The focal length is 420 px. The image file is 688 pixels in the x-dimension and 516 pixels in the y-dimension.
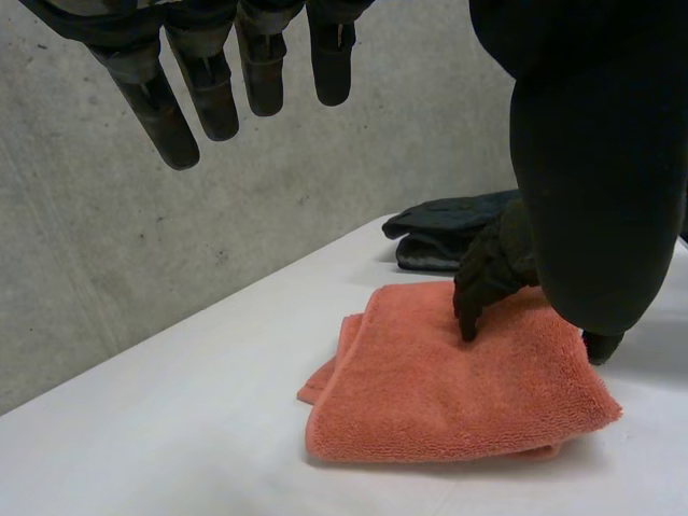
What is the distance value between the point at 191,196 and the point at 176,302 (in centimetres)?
17.6

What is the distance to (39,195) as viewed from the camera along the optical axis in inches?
22.00

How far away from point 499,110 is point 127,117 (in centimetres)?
115.2

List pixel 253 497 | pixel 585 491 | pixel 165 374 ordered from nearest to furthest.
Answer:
pixel 585 491 → pixel 253 497 → pixel 165 374

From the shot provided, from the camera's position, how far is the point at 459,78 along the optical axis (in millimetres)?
1208

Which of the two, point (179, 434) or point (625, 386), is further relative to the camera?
point (179, 434)

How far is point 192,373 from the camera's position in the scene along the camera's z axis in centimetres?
51.5

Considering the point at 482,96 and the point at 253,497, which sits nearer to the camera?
the point at 253,497

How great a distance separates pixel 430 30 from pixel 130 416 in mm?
1102

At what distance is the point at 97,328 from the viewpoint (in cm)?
61.7

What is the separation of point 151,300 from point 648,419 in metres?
0.643

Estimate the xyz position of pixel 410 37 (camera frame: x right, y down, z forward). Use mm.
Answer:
(166, -550, 1050)

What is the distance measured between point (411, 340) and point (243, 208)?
0.491 m

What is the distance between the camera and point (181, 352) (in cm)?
57.9

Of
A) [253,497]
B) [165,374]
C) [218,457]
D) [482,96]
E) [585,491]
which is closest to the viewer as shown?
[585,491]

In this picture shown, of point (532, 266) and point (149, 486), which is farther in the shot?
point (149, 486)

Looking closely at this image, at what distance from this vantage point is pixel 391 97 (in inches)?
40.04

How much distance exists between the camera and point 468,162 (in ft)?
4.193

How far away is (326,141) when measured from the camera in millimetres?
890

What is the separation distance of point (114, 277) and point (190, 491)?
1.319 ft

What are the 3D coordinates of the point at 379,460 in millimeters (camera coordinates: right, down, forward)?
(26, 146, 302)

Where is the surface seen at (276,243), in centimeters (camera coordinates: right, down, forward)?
(-13.2, -2.7, 82.3)

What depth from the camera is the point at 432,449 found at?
0.285 meters
